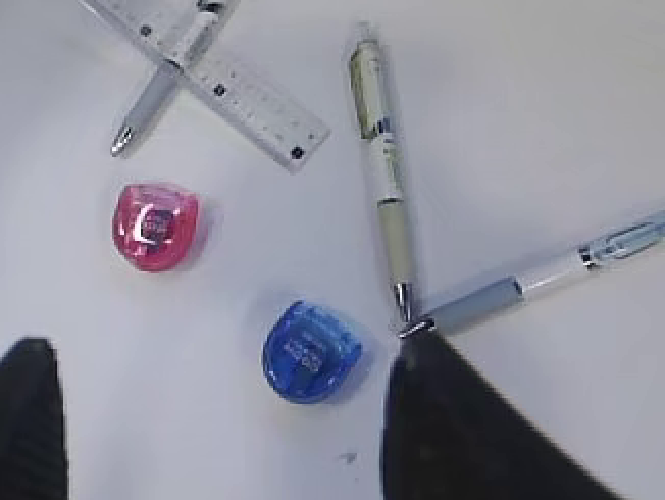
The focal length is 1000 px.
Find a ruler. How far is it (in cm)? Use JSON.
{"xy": [221, 80], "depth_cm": 50.0}
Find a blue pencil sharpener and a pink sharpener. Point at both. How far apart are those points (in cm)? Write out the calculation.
Blue pencil sharpener: at (313, 350), depth ~ 42.9 cm
Pink sharpener: at (154, 223), depth ~ 46.2 cm
Offset in the image plane ~ 8.8 cm
Depth offset = 46.2 - 42.9 = 3.3 cm
Total distance = sqrt(offset in the image plane**2 + depth offset**2) = sqrt(8.8**2 + 3.3**2) = 9.4 cm
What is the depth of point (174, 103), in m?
0.50
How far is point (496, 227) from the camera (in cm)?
45.5
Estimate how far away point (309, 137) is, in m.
0.48
